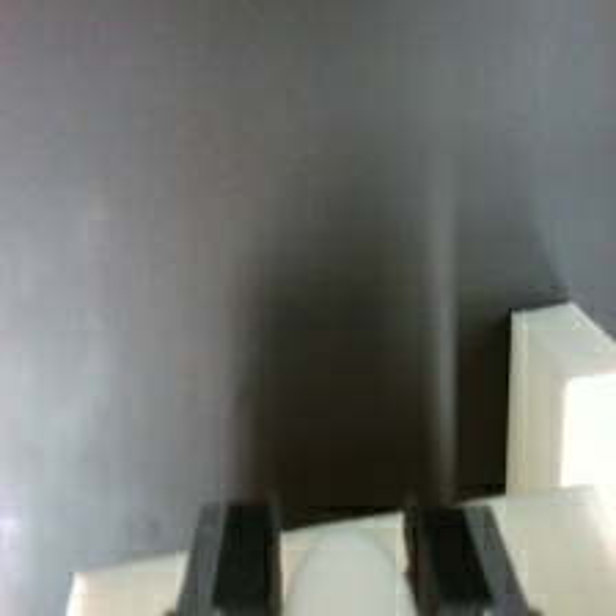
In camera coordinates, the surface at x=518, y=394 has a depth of 5.4 inches.
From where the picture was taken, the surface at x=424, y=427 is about 5.7 inches away.
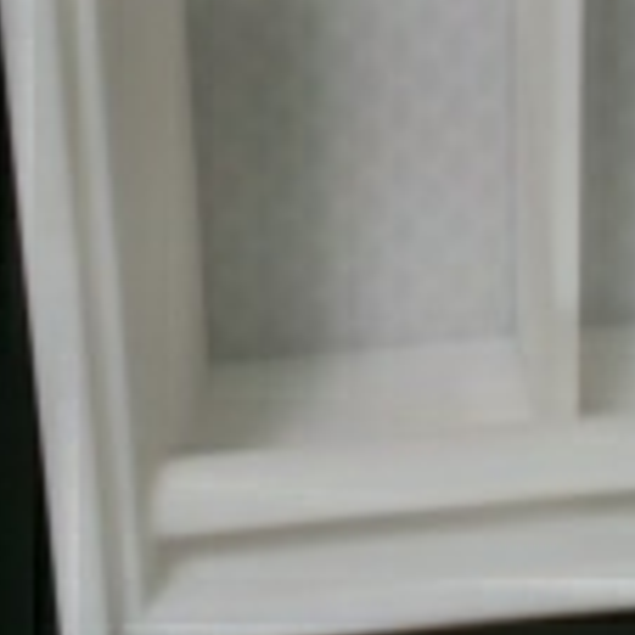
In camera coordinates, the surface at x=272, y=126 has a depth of 6.7 inches.
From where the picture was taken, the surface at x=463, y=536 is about 5.0 inches away.
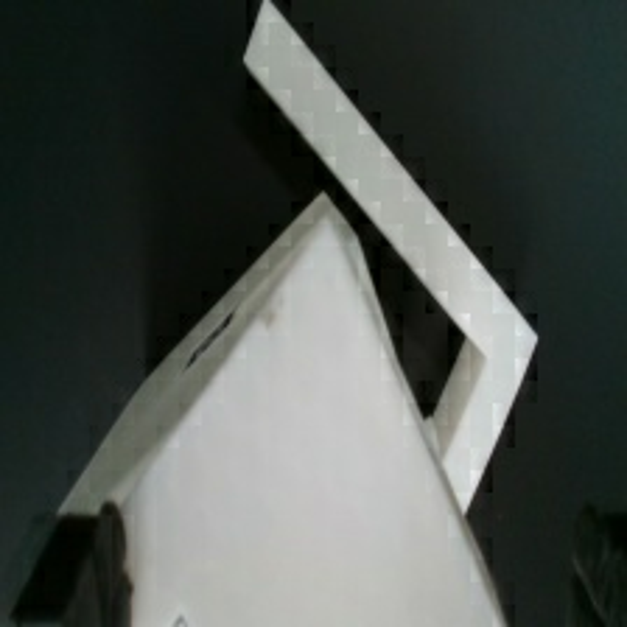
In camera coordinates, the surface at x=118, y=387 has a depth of 10.0 inches.
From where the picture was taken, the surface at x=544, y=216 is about 10.1 inches away.
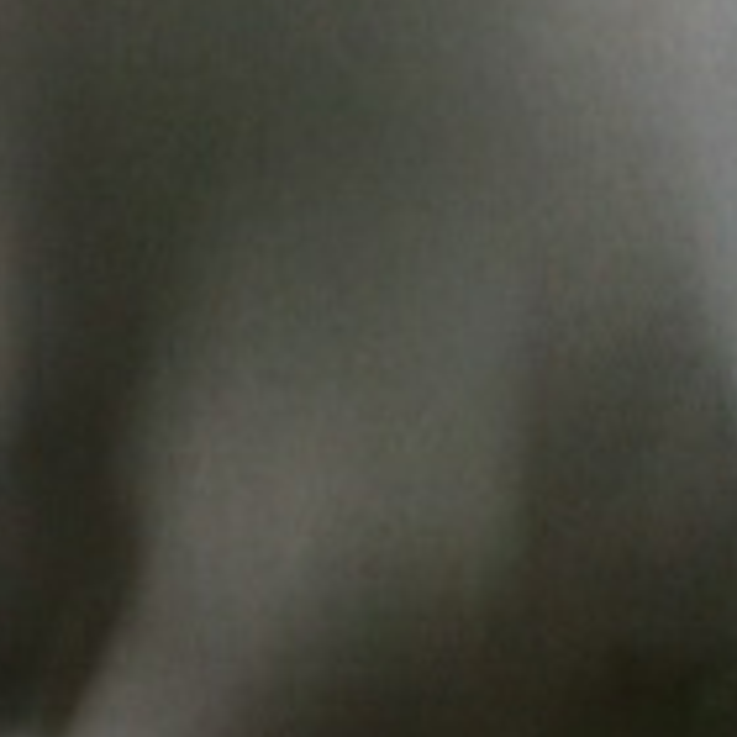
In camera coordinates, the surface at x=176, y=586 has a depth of 3.4 inches.
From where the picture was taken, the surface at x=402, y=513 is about 3.4 inches away.
